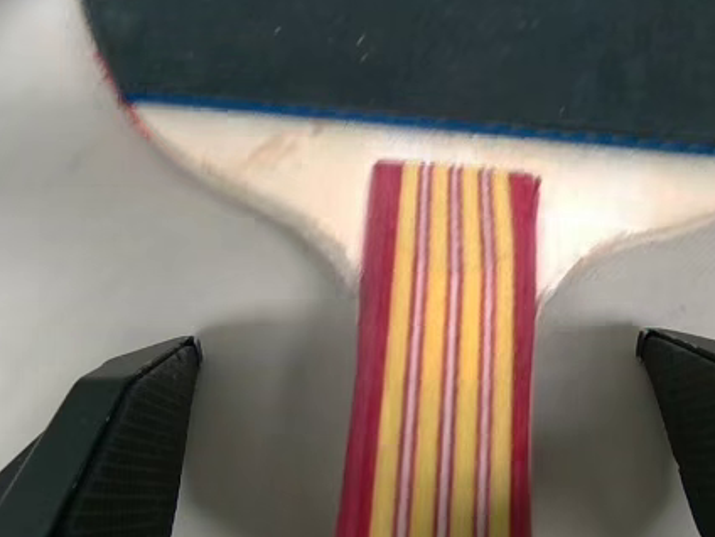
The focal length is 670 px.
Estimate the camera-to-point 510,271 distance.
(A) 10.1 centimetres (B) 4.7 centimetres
(A)
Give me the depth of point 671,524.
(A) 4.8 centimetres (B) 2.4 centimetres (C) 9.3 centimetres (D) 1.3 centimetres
(C)
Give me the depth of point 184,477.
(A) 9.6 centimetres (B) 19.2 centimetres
(A)
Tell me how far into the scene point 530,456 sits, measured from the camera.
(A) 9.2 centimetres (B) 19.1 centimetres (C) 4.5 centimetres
(A)
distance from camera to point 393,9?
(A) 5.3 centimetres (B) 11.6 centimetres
(B)
